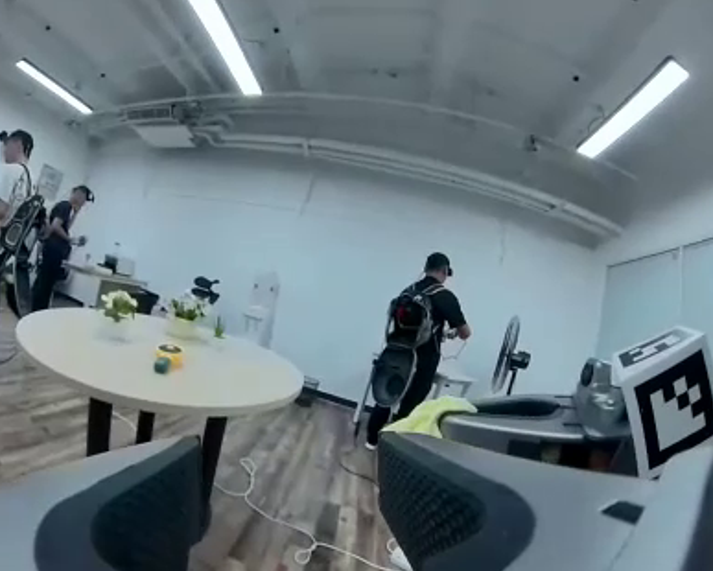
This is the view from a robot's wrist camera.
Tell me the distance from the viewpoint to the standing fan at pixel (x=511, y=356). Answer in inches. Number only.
105.6

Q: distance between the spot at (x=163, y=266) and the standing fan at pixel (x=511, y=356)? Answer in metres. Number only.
4.480

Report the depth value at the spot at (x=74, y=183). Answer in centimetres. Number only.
335.8

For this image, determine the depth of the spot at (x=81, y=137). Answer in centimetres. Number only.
323.4

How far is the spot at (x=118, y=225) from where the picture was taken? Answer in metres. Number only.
3.483

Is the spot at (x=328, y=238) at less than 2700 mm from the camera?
no

